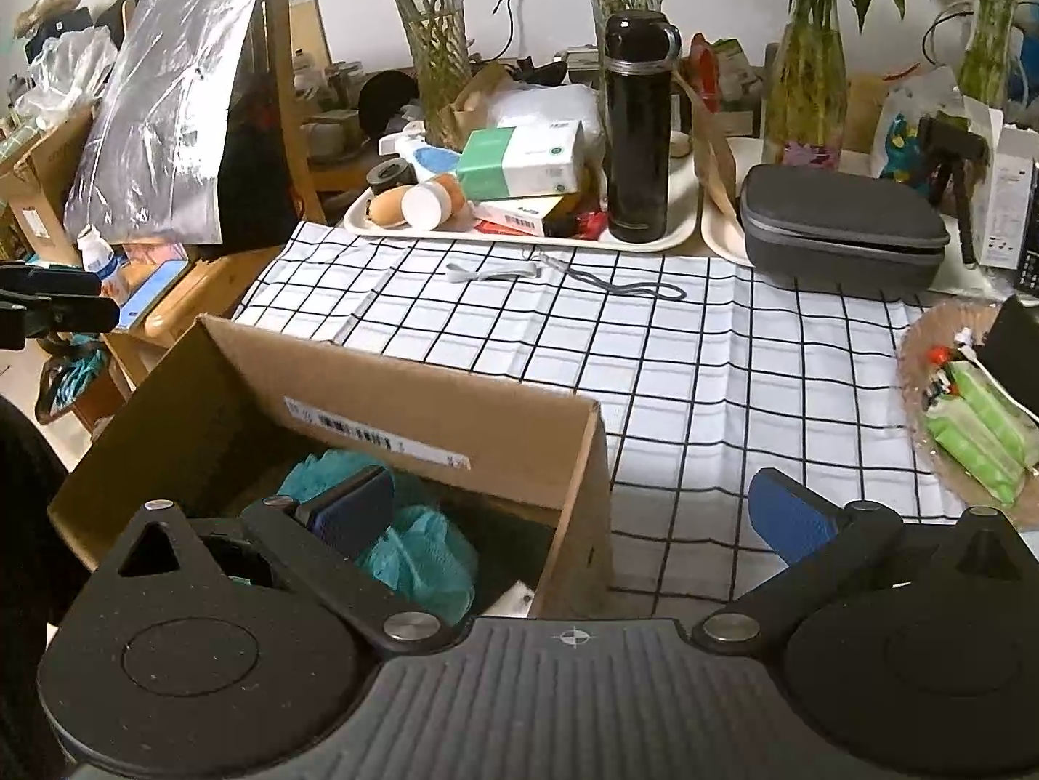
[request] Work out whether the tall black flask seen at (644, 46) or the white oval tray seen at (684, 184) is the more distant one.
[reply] The white oval tray is further away.
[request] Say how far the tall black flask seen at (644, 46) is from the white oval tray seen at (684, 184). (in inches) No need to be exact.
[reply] I'd say 9 in.
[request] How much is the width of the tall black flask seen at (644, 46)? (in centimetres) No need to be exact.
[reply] Roughly 6 cm.
